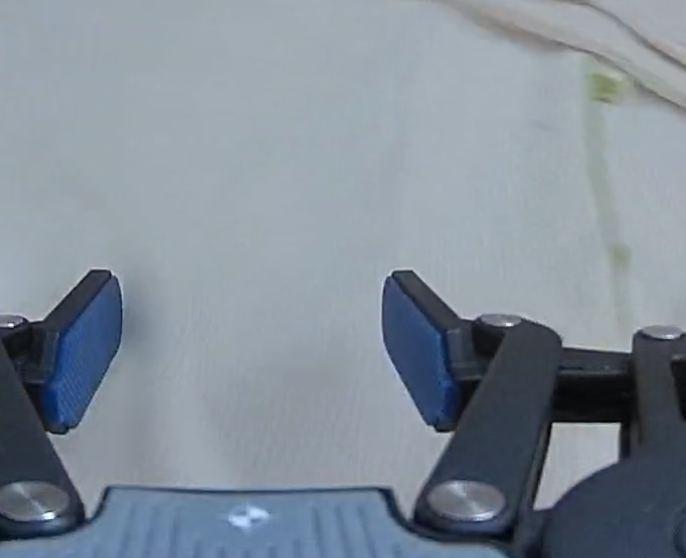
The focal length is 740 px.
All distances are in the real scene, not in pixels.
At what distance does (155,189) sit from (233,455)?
3.46 inches

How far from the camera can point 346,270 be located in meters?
0.233

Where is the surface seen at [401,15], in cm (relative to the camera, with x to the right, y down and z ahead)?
(2.6, -10.8, 29.7)

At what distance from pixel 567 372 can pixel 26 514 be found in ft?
0.241

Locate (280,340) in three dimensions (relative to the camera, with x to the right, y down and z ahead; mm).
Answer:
(-18, 18, 215)

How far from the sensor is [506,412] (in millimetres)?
87

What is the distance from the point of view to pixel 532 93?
296 millimetres

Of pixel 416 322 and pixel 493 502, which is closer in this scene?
pixel 493 502

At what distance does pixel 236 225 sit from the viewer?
230 mm

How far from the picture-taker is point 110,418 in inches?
7.50

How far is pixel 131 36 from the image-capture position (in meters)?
0.257

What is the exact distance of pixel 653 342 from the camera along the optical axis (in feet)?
0.343

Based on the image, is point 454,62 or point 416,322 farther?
point 454,62

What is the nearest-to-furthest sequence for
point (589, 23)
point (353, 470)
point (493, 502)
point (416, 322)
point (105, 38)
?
point (493, 502)
point (416, 322)
point (353, 470)
point (105, 38)
point (589, 23)

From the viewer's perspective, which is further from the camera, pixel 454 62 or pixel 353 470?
pixel 454 62

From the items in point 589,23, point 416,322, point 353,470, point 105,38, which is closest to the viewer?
point 416,322

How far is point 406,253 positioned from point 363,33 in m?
0.100

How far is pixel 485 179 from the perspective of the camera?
26.7cm

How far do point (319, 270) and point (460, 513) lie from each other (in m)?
0.165

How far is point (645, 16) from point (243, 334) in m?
0.267

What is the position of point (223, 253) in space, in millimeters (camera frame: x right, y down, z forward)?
(-36, -8, 224)

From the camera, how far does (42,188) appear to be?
0.710 ft

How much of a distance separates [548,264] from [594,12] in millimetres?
153
